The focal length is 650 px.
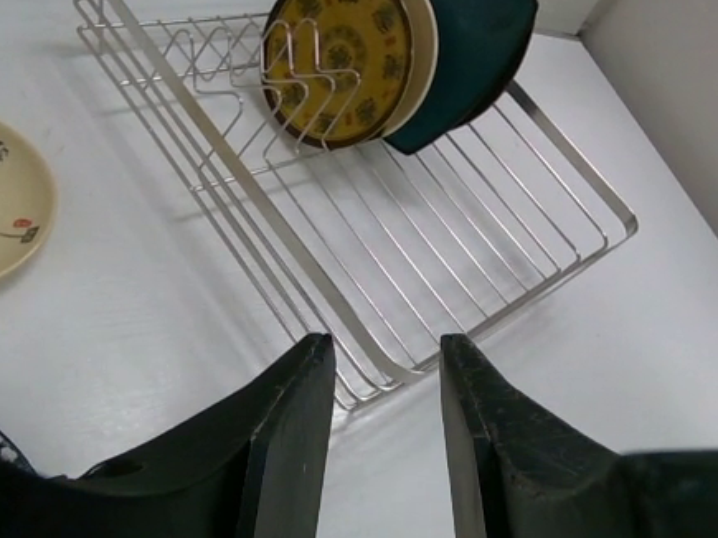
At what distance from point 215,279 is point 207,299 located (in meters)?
0.018

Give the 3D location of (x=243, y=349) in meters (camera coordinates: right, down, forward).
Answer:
(-0.077, 0.054, 0.442)

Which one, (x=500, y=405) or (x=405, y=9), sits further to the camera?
(x=405, y=9)

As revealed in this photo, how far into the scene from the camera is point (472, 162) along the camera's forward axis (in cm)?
66.9

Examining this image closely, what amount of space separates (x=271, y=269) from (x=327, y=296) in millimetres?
106

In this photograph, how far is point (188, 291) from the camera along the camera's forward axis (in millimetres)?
451

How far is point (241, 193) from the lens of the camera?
51.9 centimetres

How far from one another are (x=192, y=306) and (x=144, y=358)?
0.050 metres

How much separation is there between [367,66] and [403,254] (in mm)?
158

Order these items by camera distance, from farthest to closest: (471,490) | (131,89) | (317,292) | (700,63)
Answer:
1. (700,63)
2. (131,89)
3. (317,292)
4. (471,490)

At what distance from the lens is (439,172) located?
2.092 feet

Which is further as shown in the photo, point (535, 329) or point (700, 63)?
point (700, 63)

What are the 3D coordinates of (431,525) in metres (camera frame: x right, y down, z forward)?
(0.048, 0.170, 0.423)

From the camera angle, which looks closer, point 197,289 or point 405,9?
point 197,289

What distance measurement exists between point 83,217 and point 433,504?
306mm

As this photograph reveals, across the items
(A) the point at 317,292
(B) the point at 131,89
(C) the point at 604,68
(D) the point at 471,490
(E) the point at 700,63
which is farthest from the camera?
(C) the point at 604,68

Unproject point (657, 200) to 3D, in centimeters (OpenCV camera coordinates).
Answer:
(37.9, -8.7, 79.2)

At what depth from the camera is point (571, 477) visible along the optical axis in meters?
0.066

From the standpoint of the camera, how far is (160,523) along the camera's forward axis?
2.02 inches

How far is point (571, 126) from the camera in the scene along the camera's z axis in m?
0.801

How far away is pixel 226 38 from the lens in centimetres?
61.5

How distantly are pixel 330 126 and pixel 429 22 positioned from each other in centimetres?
11.6

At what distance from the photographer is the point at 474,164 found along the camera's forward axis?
661 millimetres
